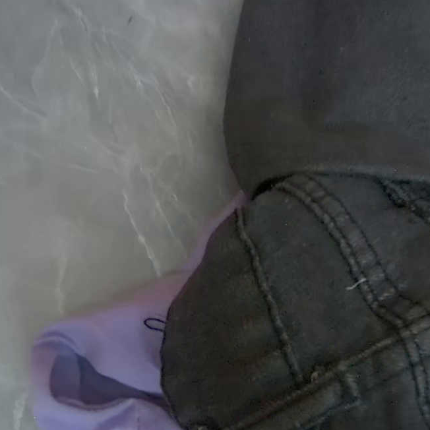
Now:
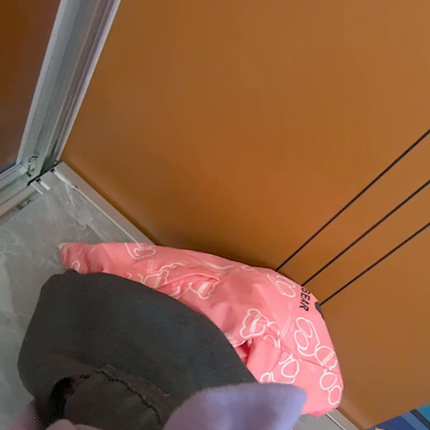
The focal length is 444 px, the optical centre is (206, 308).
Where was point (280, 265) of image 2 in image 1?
out of view
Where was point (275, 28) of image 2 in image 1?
out of view
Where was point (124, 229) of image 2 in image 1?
out of view
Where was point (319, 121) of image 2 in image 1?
out of view
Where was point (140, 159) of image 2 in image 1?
out of view
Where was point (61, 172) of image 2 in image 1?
out of view
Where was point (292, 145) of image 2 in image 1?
out of view
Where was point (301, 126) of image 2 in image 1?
out of view
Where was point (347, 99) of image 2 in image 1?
out of view
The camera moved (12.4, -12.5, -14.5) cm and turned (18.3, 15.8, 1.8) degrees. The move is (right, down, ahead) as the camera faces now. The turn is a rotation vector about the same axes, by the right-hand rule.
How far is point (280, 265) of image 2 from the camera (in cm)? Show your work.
Same point in image 1: out of view, so can't triangulate
Depth by eye ≈ 59.1 cm
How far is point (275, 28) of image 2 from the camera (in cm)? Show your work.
Same point in image 1: out of view, so can't triangulate
Depth by eye ≈ 43.1 cm
